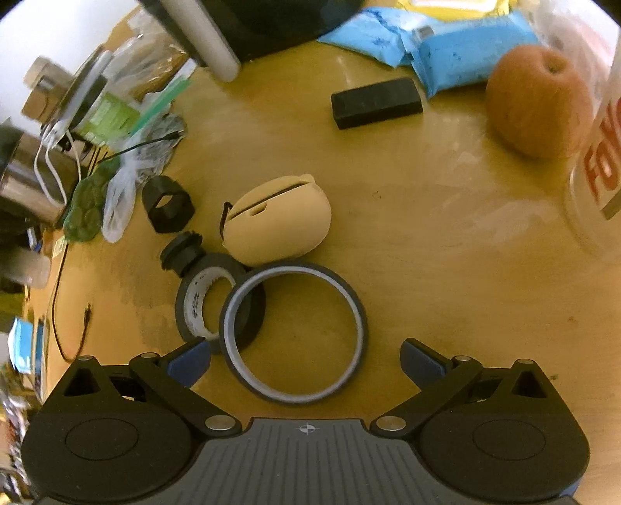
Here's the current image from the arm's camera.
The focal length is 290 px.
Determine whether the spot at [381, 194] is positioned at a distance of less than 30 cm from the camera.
yes

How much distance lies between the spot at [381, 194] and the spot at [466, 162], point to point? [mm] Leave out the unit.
65

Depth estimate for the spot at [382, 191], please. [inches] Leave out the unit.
7.2

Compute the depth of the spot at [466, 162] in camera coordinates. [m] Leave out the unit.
0.163

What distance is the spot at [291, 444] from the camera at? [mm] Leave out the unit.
50

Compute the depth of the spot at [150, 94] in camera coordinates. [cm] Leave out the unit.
31.5

